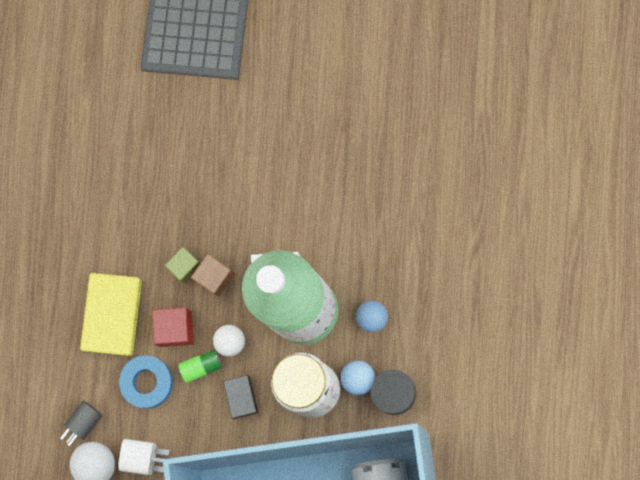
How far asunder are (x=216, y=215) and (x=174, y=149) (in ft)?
0.344

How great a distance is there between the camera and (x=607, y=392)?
252.1 cm

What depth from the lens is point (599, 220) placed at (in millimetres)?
2554

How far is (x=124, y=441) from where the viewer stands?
8.375 ft

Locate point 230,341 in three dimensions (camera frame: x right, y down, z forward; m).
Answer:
(-0.113, 0.128, 2.546)

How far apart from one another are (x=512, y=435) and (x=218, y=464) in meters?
0.370

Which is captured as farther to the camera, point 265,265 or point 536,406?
point 536,406

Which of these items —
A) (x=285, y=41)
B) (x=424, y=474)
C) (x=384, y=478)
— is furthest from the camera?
(x=285, y=41)

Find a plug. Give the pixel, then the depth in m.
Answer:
[82, 422], 2.564 m

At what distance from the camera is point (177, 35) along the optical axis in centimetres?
263.8

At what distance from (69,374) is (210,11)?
0.507 meters

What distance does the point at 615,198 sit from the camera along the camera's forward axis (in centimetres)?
255.6

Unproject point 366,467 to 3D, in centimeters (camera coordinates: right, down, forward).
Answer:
(5.7, 27.9, 247.5)

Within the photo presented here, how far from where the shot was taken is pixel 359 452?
254.3 centimetres

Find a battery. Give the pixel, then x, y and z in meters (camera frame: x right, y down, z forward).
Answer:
(200,365), at (-0.152, 0.159, 2.559)

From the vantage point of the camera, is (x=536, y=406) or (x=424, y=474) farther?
(x=536, y=406)

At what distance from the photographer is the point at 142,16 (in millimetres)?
2664

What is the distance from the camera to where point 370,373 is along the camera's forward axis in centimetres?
252.5

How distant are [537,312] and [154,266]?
1.630 ft
